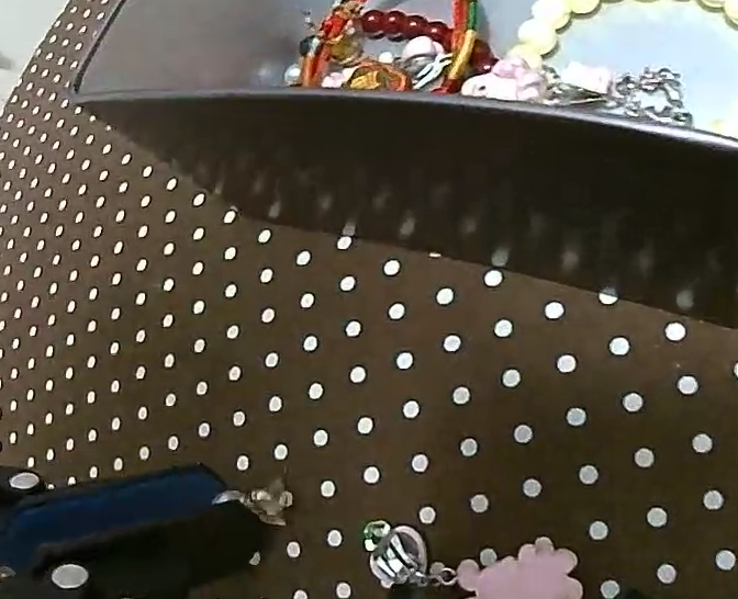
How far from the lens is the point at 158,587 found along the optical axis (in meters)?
0.119

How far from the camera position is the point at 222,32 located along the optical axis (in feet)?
0.530

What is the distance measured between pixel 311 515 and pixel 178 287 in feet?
0.252

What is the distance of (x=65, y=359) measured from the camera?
20.2 centimetres

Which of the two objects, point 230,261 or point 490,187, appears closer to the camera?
point 490,187

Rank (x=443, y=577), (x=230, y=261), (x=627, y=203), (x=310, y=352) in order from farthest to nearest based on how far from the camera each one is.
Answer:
(x=230, y=261)
(x=310, y=352)
(x=443, y=577)
(x=627, y=203)

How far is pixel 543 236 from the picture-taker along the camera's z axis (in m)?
0.116

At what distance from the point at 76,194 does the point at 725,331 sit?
0.210m

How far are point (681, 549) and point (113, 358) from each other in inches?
6.24

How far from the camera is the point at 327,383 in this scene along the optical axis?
152mm

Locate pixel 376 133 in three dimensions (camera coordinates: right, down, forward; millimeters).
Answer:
(0, -26, 104)

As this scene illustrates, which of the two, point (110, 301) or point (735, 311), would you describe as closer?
point (735, 311)

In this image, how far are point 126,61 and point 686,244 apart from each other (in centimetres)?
12.1

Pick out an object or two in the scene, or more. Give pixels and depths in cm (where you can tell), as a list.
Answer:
- pink flower clip earring (513, 588): 11.6 cm
- red bracelet (403, 24)
- silver tin (458, 183): 10.9 cm

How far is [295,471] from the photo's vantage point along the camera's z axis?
14.9 cm

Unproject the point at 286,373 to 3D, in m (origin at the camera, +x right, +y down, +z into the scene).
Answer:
(-0.020, 0.017, 0.159)

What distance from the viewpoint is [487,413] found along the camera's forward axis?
0.436 feet

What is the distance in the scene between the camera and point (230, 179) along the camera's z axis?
0.151m
